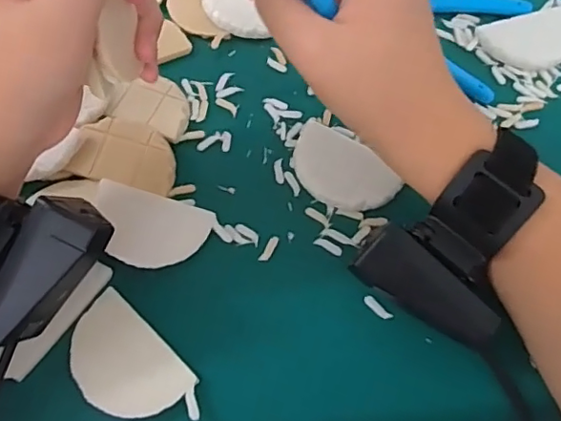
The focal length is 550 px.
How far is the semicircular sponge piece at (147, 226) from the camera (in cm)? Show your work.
Edges: (92, 202), (209, 235)
Physical span ≈ 6.8 cm
Apparent span = √((209 − 92)² + (235 − 202)²) = 122 px
Depth = focal length × physical span ÷ apparent span = 550 × 6.8 ÷ 122 = 30.7 cm
